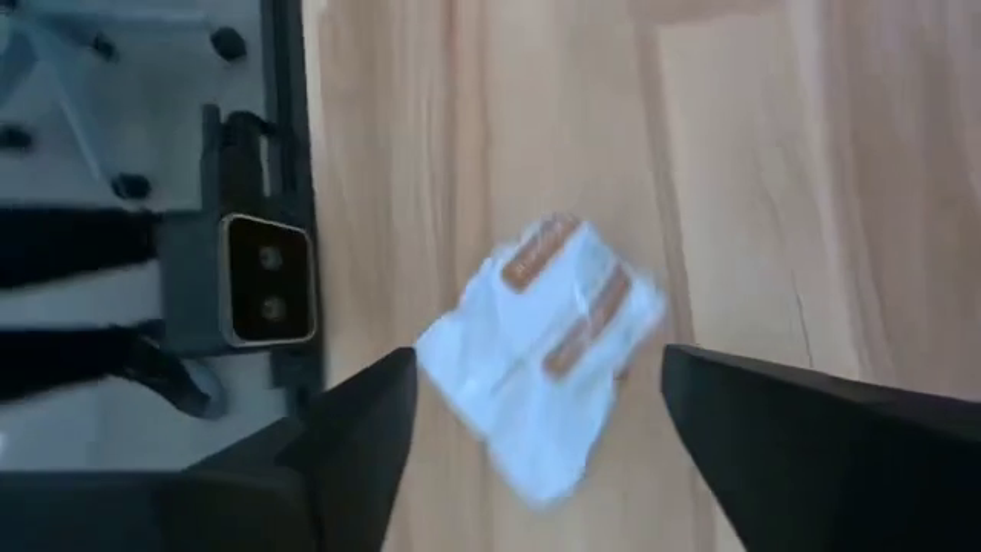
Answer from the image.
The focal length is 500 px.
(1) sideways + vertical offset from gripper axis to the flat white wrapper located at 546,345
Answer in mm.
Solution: To center the flat white wrapper located at 546,345 on the tool axis, the gripper moves 7 millimeters right and 20 millimeters down.
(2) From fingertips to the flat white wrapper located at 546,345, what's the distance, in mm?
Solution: The fingertips are 51 millimeters from the flat white wrapper located at 546,345.
